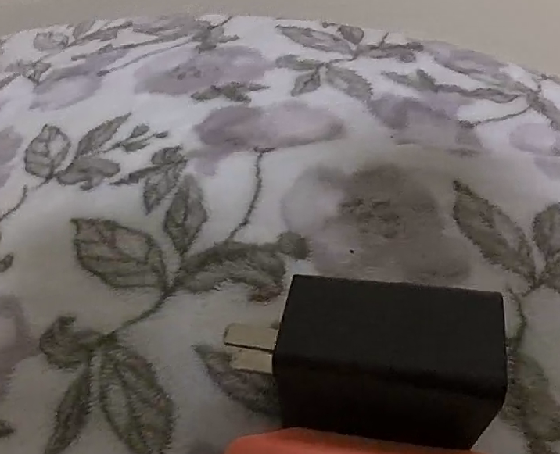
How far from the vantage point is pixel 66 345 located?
14.2cm

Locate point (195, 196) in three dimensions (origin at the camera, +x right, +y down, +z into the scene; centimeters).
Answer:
(-3.3, -1.3, 18.9)

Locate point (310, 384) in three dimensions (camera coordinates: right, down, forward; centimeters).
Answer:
(0.6, 3.4, 10.0)

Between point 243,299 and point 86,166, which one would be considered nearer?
point 243,299

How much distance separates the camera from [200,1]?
348 mm

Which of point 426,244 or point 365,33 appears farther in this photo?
point 365,33

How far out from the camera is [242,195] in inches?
7.42

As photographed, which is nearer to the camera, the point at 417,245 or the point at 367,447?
the point at 367,447

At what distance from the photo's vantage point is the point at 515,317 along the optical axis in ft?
0.480

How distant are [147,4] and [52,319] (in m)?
0.299

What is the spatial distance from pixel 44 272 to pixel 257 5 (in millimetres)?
260

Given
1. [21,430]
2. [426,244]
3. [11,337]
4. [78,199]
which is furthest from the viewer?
[78,199]

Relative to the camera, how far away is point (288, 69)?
267mm

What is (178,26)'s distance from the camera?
1.069 feet

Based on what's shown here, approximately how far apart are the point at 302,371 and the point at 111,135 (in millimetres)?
174

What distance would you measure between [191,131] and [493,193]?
138 millimetres

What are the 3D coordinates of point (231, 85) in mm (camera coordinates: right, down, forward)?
(-27, -78, 255)

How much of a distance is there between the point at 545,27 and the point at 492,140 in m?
0.142

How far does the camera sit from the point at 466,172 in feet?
0.658

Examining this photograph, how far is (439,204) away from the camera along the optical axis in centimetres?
18.5

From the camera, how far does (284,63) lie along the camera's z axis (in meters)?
0.273

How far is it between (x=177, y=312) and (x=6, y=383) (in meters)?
0.063

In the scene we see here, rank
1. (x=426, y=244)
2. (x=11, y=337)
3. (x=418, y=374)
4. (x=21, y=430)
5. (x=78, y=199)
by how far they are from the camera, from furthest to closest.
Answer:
(x=78, y=199), (x=426, y=244), (x=11, y=337), (x=21, y=430), (x=418, y=374)
